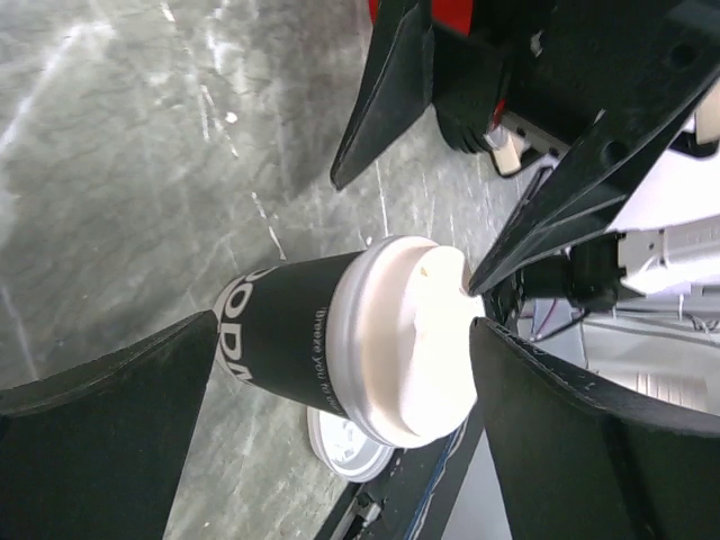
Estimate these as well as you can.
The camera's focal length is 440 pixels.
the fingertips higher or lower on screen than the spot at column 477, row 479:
higher
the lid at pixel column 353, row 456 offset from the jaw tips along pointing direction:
1.7 centimeters
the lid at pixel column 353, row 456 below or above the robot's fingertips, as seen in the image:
below
